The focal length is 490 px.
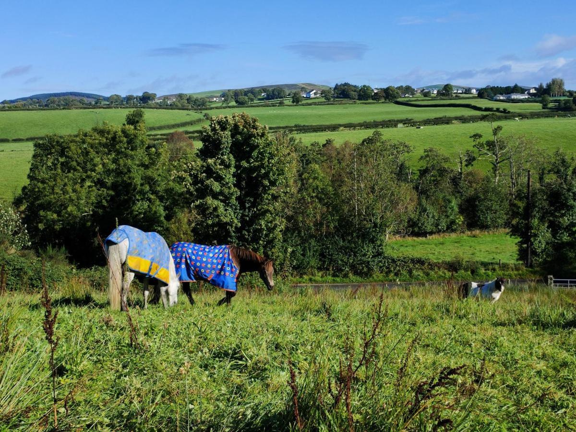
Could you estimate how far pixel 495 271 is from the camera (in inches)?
1571

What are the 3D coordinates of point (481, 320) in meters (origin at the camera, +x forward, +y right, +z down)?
(8.95, 3.51, 1.91)

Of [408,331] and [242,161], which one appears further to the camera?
[242,161]

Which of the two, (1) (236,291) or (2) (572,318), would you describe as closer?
(2) (572,318)

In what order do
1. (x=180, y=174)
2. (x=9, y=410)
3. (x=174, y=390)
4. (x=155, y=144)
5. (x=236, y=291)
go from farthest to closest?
(x=155, y=144) → (x=180, y=174) → (x=236, y=291) → (x=174, y=390) → (x=9, y=410)

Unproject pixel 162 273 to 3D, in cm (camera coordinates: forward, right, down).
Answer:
(1046, -268, 123)

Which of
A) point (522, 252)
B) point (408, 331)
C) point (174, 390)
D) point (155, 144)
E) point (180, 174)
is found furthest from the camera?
point (155, 144)

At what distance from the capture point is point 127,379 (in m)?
4.96

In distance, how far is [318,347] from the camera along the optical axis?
6234 millimetres

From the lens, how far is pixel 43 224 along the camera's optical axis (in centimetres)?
4625

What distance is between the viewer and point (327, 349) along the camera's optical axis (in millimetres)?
6168

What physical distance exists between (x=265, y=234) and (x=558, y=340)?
2624 centimetres

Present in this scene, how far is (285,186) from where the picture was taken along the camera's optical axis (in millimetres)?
37938

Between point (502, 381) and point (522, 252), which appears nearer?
point (502, 381)

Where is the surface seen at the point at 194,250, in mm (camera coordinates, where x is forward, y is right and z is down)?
(11648, -2219, 811)

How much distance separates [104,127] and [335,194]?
81.5 feet

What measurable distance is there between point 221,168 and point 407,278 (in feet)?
59.3

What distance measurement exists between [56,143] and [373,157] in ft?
111

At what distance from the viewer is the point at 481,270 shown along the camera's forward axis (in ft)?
130

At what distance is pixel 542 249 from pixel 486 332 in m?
37.7

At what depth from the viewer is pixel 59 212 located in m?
46.6

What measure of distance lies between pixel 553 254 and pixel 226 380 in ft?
136

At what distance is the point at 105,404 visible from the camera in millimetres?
4418
